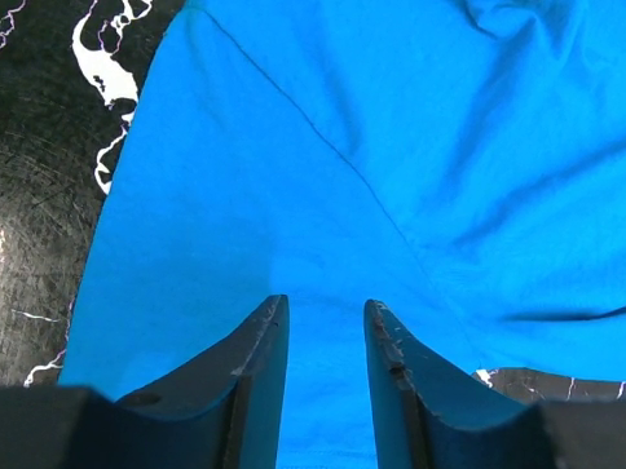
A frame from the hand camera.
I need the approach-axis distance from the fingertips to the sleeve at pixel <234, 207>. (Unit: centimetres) 6.5 cm
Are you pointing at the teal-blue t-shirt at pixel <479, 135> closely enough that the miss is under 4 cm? nope
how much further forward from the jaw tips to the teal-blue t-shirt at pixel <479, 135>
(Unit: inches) 4.9 in
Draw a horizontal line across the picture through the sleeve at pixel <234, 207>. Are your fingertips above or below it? below
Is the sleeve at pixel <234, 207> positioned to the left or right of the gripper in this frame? left
